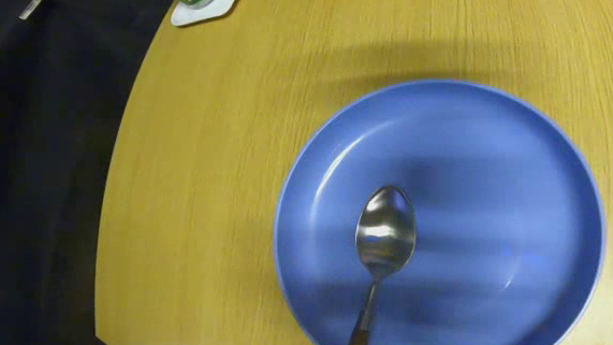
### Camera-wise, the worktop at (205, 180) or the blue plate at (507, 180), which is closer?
The blue plate.

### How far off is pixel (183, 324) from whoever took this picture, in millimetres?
310 mm.

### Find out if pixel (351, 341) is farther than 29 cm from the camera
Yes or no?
No.

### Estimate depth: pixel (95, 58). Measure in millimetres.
714 mm.

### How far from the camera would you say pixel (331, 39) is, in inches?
12.0 in.

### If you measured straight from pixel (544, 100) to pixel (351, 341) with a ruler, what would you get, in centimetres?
22.7 cm.

